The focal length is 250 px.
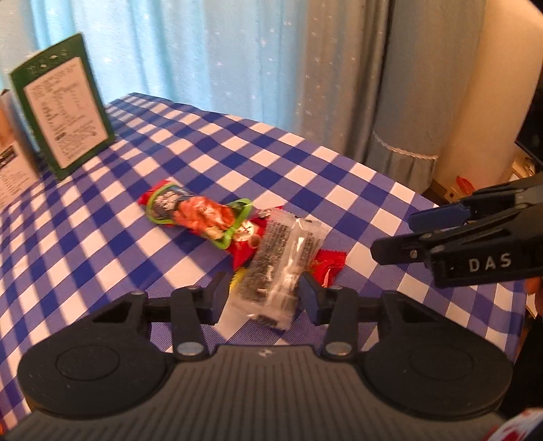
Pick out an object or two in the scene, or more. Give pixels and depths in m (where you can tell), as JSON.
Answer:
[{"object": "red snack wrapper", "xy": [244, 244], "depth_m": 0.203}, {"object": "clear snack packet", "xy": [279, 268]}]

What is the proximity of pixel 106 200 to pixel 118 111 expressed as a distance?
1.074ft

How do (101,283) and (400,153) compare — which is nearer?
(101,283)

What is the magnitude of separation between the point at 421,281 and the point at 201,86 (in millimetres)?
785

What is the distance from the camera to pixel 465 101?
819mm

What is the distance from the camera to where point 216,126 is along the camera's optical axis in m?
0.373

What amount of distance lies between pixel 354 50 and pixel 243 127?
0.831 m

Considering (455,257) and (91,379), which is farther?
(455,257)

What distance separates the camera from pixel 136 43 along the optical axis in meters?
0.501

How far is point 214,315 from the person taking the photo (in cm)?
9.7

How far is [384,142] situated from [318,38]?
0.570m

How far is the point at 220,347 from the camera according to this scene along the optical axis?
0.060 meters

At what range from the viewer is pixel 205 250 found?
0.753 ft

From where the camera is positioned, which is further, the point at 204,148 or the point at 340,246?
the point at 204,148

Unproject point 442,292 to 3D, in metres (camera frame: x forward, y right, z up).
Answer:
(0.185, 0.166, -0.073)

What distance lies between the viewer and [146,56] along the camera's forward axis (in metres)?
0.565

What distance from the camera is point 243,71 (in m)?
0.738

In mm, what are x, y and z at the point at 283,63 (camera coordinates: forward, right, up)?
(851, 73, 582)
